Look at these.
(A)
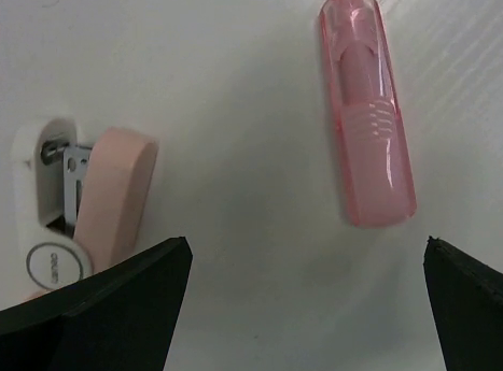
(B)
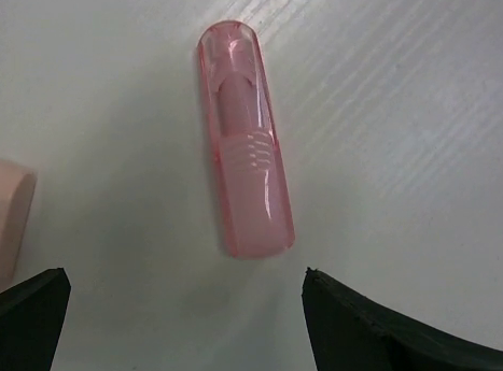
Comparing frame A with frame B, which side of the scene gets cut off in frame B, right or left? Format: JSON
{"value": "left"}
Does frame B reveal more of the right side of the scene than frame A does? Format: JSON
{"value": "yes"}
